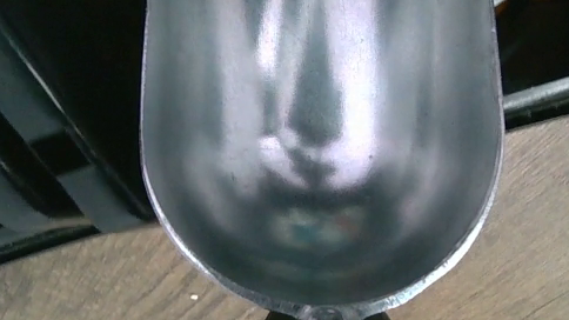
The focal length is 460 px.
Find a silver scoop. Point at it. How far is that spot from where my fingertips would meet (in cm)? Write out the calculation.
Where the fingertips would meet: at (327, 310), depth: about 9.5 cm
Silver scoop: at (323, 110), depth: about 8.9 cm
Forward = object depth - fingertip depth = 8.9 - 9.5 = -0.6 cm
Right of the fingertips: about -0.1 cm
Down from the fingertips: about -4.1 cm
Distance = sqrt(forward^2 + right^2 + down^2) = sqrt((-0.6)^2 + (-0.1)^2 + (-4.1)^2) = 4.1 cm
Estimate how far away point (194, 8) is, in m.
0.083
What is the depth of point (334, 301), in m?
0.069
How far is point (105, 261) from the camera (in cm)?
19.1
